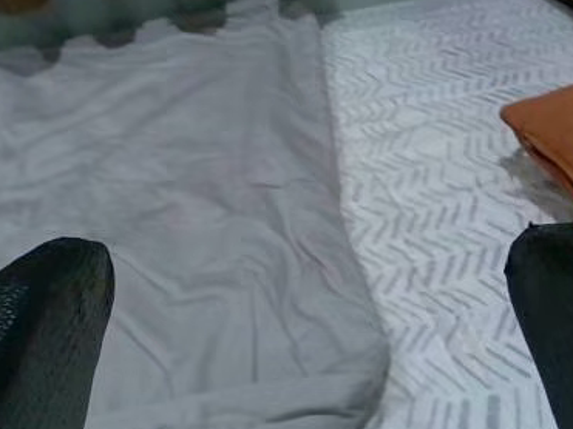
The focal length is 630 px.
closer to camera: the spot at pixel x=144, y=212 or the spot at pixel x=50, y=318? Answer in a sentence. Of the spot at pixel x=144, y=212 and the spot at pixel x=50, y=318, the lower depth value goes to the spot at pixel x=50, y=318.
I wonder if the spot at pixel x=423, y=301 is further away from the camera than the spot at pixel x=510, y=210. No
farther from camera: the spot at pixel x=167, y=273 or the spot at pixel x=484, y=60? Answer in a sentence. Of the spot at pixel x=167, y=273 and the spot at pixel x=484, y=60, the more distant from the viewpoint is the spot at pixel x=484, y=60.
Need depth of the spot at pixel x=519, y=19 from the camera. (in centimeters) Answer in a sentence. From the lens, the spot at pixel x=519, y=19 is about 91.6 cm away.
